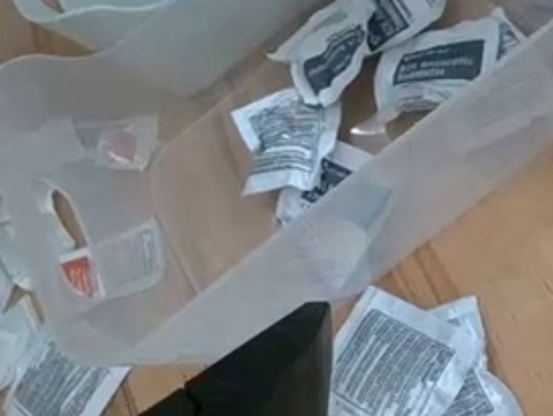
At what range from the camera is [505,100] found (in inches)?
7.42

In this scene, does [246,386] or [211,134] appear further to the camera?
[211,134]

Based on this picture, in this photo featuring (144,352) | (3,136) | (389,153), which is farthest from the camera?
(3,136)

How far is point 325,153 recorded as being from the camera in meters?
0.268

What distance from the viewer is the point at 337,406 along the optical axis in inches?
9.40

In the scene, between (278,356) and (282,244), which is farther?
(282,244)

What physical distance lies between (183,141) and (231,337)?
0.422 feet

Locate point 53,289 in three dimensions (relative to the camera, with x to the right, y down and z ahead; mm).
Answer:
(-70, 26, 230)

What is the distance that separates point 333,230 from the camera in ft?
0.659

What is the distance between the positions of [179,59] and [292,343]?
236 millimetres

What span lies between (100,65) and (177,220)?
73 millimetres

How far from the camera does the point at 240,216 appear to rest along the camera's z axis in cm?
29.7

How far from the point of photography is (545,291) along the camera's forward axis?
220 millimetres

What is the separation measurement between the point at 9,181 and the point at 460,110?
0.167 meters

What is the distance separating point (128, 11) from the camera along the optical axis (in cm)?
27.5

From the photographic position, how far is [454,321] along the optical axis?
0.230m

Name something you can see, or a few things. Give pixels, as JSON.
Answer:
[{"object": "clear bins", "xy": [341, 72]}]

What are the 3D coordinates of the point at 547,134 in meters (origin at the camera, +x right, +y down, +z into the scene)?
(0.099, -0.027, 0.228)
